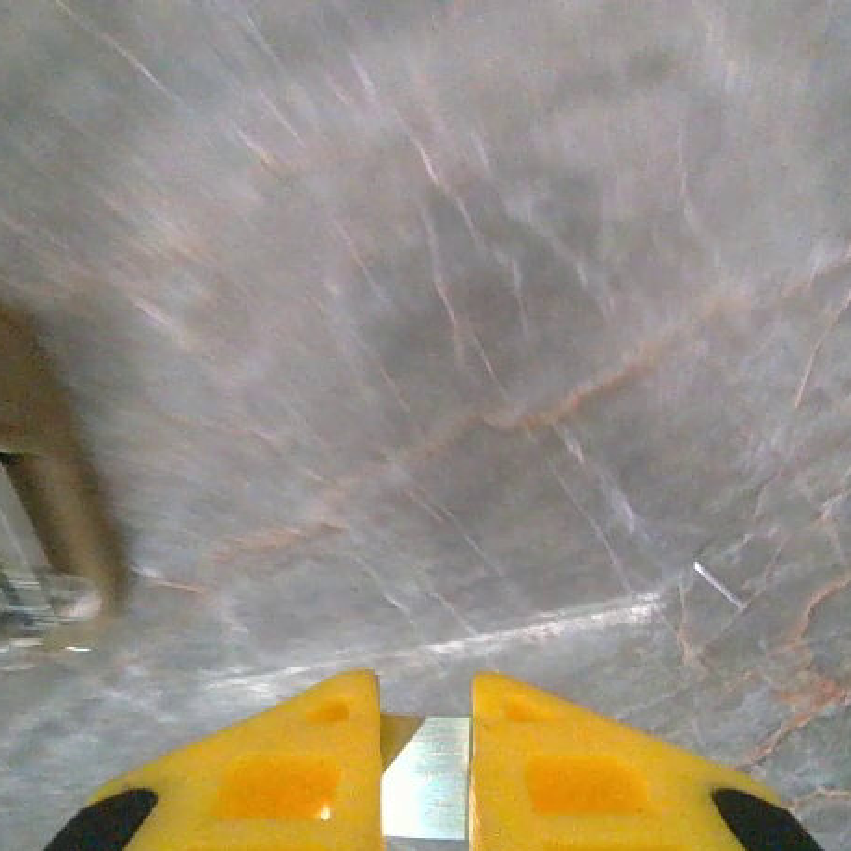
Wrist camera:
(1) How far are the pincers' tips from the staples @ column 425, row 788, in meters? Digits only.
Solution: 0.009
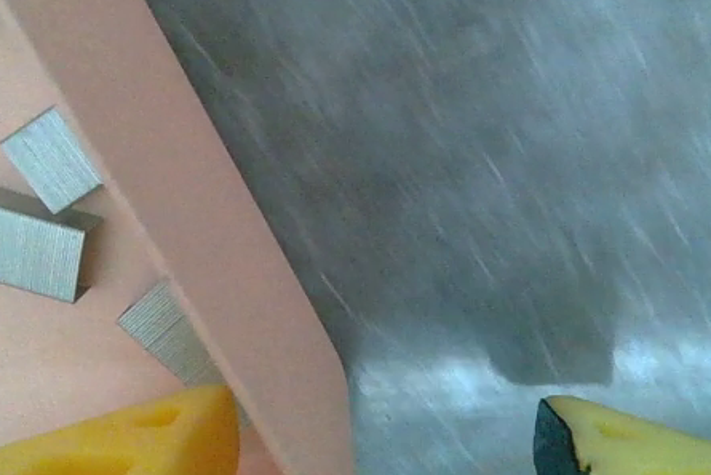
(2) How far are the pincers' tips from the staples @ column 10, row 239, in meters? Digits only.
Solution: 0.059
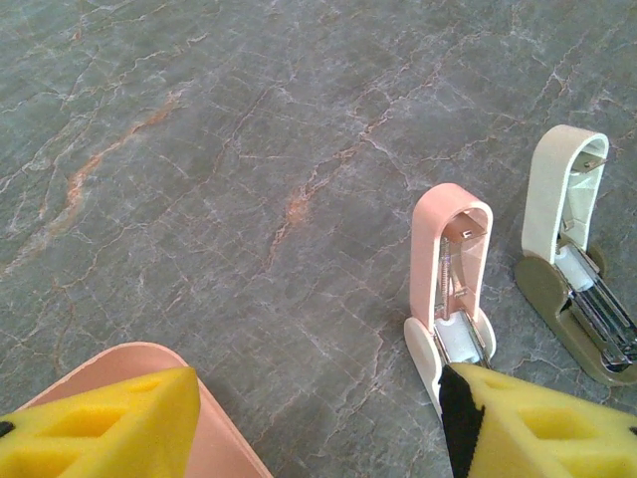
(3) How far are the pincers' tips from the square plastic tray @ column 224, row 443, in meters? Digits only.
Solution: 0.081
